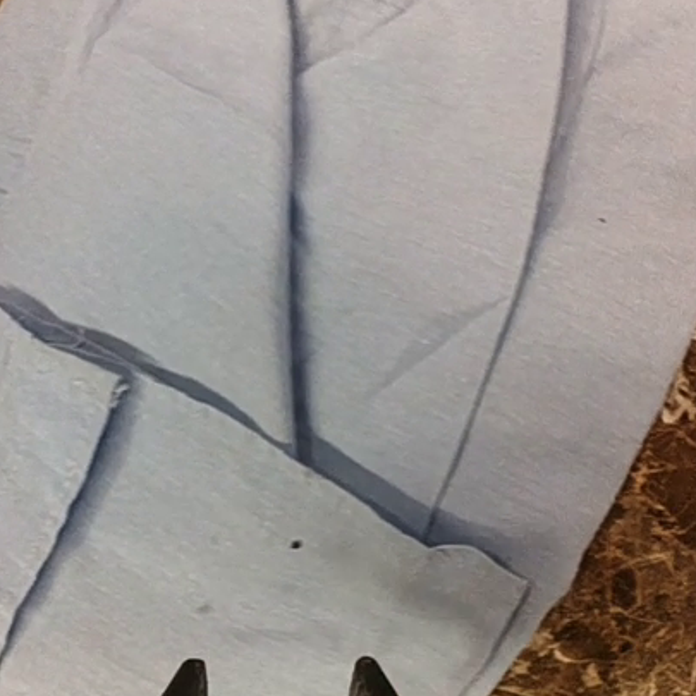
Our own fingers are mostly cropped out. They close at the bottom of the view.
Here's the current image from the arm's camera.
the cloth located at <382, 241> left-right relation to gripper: right
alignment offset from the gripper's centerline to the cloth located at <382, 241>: right by 27 mm / up by 57 mm
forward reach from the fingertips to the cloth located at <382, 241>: 89 mm
